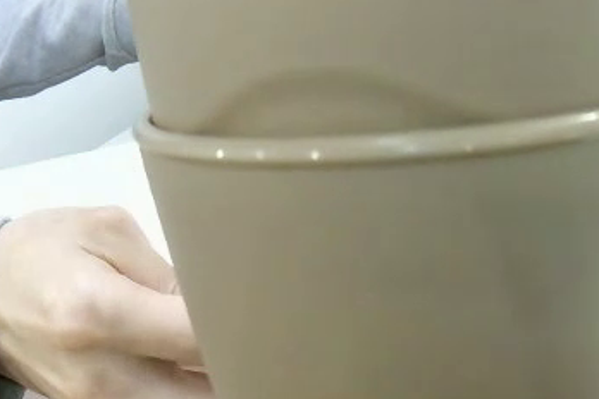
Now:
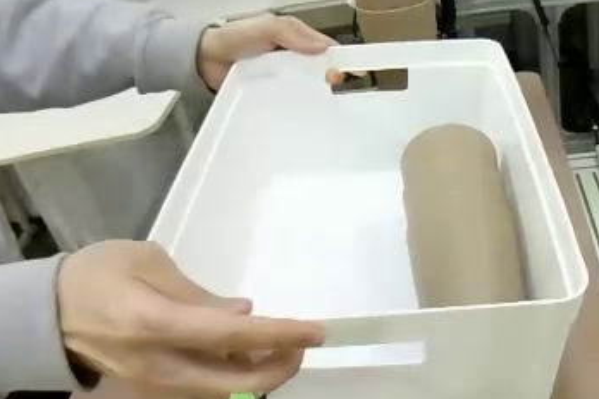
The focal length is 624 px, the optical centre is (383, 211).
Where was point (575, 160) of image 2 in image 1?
hidden
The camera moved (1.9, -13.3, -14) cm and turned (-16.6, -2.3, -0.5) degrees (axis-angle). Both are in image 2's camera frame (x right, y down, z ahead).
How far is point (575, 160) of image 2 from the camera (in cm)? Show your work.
In image 1: hidden, so can't triangulate
Estimated depth ≈ 106.0 cm
